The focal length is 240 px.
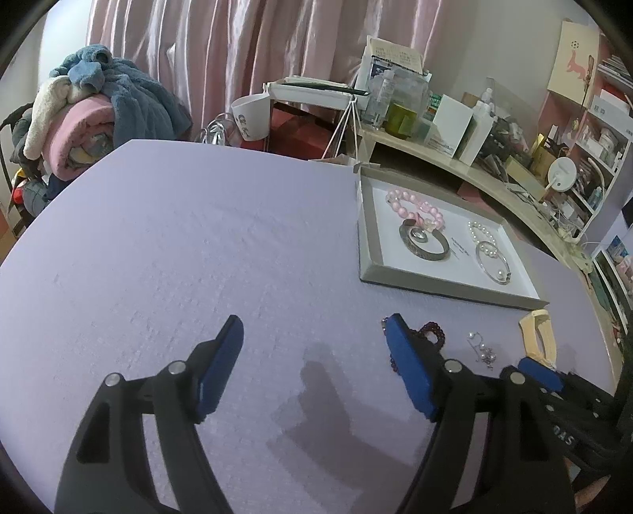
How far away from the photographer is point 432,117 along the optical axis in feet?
1.970

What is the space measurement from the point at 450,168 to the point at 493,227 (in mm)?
310

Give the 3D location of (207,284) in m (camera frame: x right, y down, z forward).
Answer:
(-0.090, 0.021, 0.186)

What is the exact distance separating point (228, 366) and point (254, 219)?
18.5cm

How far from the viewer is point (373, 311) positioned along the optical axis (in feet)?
0.657

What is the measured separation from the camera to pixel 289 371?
0.505ft

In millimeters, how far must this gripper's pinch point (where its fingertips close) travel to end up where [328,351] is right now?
52

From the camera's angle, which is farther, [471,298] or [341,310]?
[471,298]

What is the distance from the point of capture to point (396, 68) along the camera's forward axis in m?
0.531

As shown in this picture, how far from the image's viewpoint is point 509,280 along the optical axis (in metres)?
0.271

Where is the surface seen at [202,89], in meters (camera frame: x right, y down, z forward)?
(-0.462, -0.692, 0.739)

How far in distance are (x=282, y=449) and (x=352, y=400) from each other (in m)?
0.059

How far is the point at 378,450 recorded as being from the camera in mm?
122

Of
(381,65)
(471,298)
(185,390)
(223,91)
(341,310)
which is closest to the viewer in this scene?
(185,390)

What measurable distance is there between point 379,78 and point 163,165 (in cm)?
57.5

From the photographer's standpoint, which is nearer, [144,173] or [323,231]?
[323,231]

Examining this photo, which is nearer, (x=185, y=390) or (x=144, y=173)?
(x=185, y=390)

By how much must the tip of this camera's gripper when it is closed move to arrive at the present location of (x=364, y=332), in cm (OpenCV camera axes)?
(3.9, 2.4, 5.5)

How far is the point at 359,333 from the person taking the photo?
0.184 m

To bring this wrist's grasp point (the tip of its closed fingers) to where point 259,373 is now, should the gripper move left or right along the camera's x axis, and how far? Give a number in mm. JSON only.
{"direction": "left", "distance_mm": 38}

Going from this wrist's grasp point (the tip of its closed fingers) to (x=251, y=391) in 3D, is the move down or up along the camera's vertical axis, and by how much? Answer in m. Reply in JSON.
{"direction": "down", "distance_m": 0.052}

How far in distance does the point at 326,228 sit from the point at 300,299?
95 mm

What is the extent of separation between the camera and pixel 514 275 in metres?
0.283

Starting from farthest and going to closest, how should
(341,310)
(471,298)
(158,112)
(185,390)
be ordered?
(158,112), (471,298), (341,310), (185,390)

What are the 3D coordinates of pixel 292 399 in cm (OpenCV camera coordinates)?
(-1.5, 9.3, 14.0)

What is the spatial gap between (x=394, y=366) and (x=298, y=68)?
98.6 centimetres

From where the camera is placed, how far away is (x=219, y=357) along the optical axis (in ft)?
0.269
